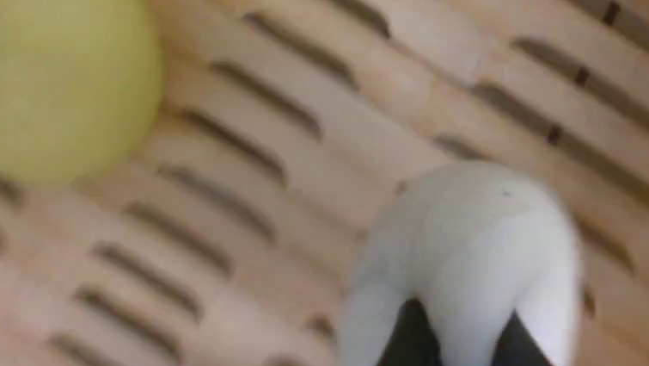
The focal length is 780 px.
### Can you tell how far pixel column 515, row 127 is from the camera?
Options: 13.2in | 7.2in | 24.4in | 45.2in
7.2in

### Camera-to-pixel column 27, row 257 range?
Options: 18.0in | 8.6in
8.6in

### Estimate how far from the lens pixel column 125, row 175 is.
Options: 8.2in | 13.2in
8.2in

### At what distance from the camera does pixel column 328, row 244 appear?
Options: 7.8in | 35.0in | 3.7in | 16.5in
7.8in

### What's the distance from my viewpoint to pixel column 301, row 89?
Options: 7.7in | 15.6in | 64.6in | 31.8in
7.7in

